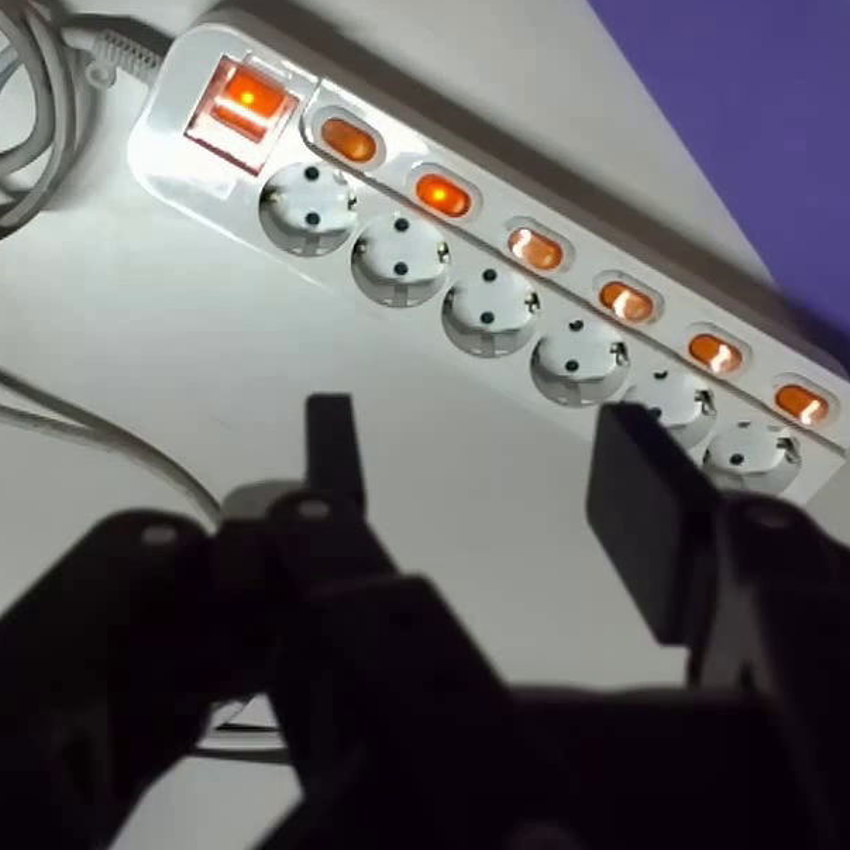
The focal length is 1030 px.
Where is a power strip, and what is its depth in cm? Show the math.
Position in the image: (278, 150)
Opposite edges: (157, 77), (833, 473)
Apparent size = sqrt((833 - 157)**2 + (473 - 77)**2) = 783 px
Real size ~ 31.4 cm
Distance from the camera = focal length * real size / apparent size = 1030 * 31.4 / 783 = 41.3 cm
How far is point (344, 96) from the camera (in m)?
0.388
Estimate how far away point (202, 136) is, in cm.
39.5
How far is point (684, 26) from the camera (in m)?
0.395
